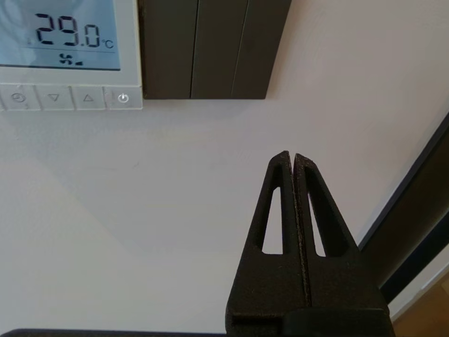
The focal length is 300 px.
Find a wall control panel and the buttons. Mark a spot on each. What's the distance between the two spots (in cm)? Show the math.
Wall control panel: pixel (53, 52), depth: about 15.0 cm
Buttons: pixel (53, 98), depth: about 16.4 cm
Gap in the image plane: about 2.2 cm
Depth gap = 16.4 - 15.0 = 1.4 cm
Straight-line distance = sqrt(gap in the image plane^2 + depth gap^2) = sqrt(2.2^2 + 1.4^2) = 2.6 cm
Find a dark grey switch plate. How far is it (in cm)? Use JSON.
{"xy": [213, 47], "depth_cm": 18.1}
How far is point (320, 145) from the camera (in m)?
0.293
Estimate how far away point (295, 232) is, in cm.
9.0
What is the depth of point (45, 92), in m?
0.160
